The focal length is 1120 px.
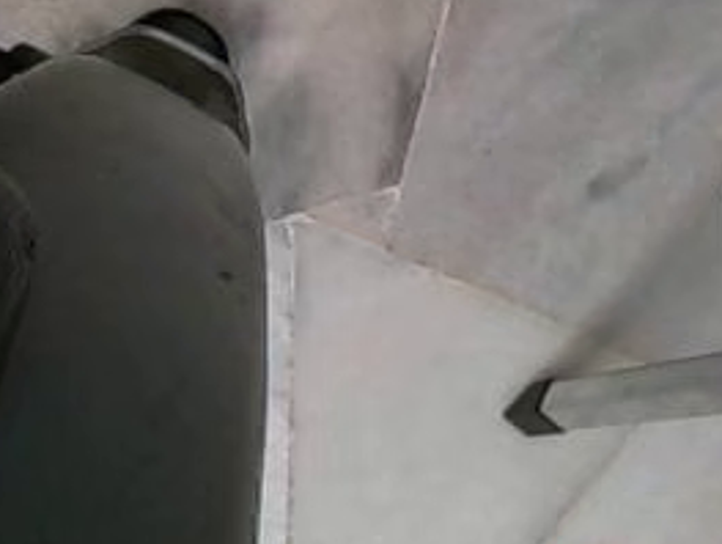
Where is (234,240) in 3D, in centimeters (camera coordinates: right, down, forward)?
(-2.0, -0.5, 17.4)

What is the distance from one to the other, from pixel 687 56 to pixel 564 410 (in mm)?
203

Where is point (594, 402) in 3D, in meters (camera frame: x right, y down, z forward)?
(0.122, 0.067, 0.631)

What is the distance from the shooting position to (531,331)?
64.7cm

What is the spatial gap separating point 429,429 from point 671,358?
0.462 feet

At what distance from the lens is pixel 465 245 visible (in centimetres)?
62.6

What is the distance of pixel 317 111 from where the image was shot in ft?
1.939

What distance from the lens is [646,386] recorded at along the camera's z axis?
2.021 feet

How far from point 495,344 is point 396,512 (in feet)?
0.374

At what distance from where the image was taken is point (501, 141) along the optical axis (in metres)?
0.612

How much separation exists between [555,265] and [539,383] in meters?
0.069

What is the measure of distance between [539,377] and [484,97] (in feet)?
0.537

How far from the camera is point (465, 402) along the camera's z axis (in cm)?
65.5

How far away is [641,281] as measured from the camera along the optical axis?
648 mm

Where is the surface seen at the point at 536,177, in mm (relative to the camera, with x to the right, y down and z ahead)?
(94, -52, 621)

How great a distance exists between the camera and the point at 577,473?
2.236 feet

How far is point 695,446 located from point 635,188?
0.527 ft

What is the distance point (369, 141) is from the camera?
0.600 metres
